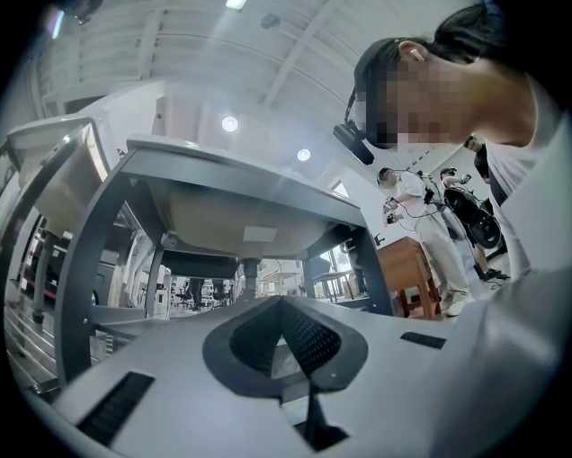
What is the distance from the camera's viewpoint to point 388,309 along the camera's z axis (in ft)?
0.977

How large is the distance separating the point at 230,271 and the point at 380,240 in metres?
1.382

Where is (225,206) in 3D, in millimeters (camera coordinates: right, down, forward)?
(-131, -49, 274)

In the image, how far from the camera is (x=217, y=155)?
236mm

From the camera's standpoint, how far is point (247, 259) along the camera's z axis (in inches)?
13.99

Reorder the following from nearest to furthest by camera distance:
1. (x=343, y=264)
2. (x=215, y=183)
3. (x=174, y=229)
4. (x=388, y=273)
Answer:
(x=215, y=183) < (x=174, y=229) < (x=388, y=273) < (x=343, y=264)

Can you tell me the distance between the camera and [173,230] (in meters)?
0.419

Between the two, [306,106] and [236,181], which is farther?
[306,106]

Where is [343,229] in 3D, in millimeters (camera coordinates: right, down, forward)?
(220, 0, 500)

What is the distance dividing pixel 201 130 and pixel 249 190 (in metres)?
5.761

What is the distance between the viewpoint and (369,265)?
0.384 meters

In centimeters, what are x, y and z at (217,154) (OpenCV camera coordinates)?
(-14.0, -15.3, 23.7)

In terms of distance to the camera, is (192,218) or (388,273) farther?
(388,273)

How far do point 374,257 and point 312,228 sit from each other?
218 mm

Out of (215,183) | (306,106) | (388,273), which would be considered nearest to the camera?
(215,183)

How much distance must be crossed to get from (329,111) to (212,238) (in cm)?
250.5

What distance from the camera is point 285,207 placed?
28.3 centimetres

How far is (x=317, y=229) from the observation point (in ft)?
1.364

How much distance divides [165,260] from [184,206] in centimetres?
74.7

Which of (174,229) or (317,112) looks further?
(317,112)

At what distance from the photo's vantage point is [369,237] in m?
0.404

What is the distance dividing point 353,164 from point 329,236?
9.013ft

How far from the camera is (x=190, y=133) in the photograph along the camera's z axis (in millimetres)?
3747
